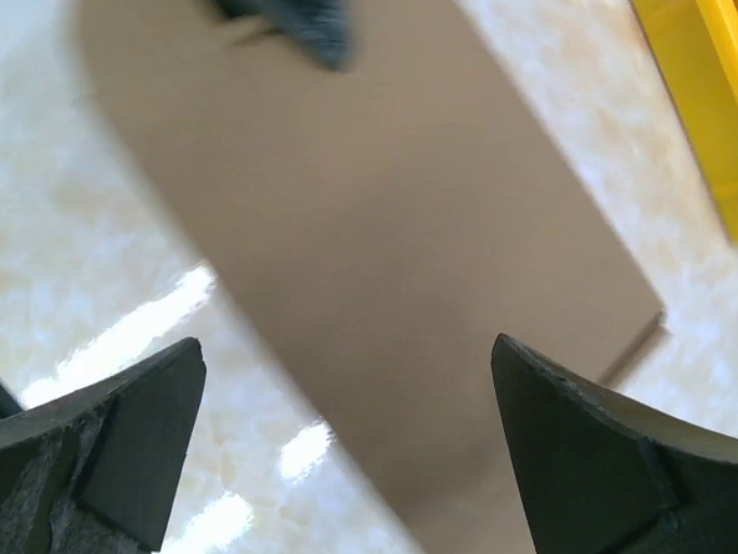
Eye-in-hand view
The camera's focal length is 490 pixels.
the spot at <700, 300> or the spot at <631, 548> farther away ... The spot at <700, 300>
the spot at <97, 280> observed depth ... 254 mm
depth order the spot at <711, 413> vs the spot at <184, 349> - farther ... The spot at <711, 413>
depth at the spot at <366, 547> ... 283 mm
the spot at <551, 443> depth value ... 105 mm
